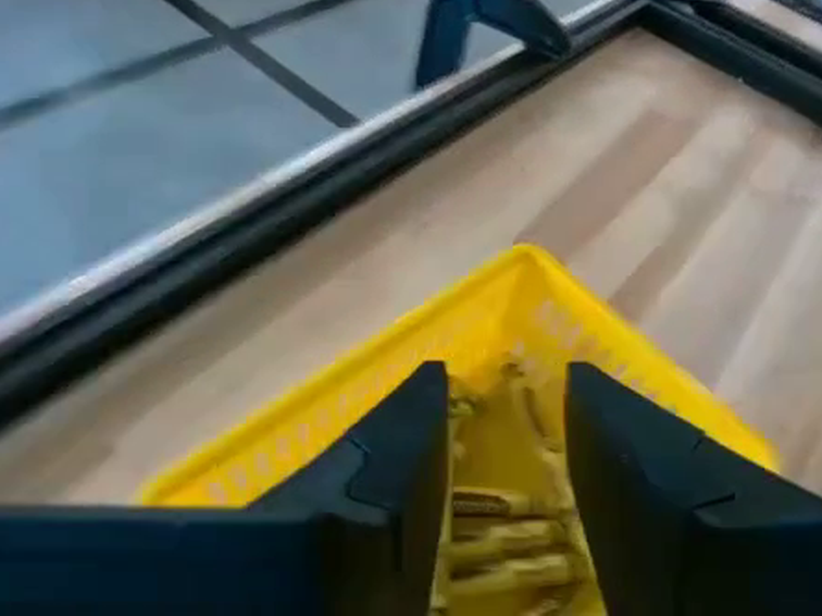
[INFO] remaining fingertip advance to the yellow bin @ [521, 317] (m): 0.118
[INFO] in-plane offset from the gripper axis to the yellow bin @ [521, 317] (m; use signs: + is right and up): 0.014, -0.035
